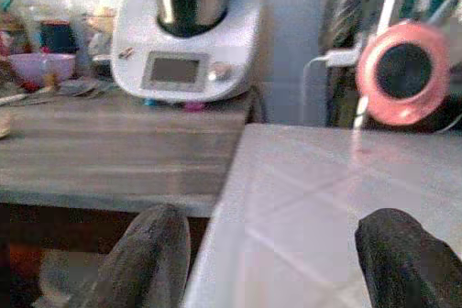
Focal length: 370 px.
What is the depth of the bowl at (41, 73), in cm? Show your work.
Actual size ≈ 6.7 cm
Endpoints: (41, 54), (41, 86)
Apparent size = 86 - 54 = 32 px
Depth = focal length × actual size / apparent size = 370 × 6.7 / 32 = 77.5 cm
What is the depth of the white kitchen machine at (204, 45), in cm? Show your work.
Actual size ≈ 28.8 cm
Endpoints: (113, 45), (258, 45)
Apparent size = 258 - 113 = 145 px
Depth = focal length × actual size / apparent size = 370 × 28.8 / 145 = 73.5 cm
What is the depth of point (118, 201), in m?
0.358
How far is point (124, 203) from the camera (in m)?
0.355
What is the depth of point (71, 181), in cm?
39.0
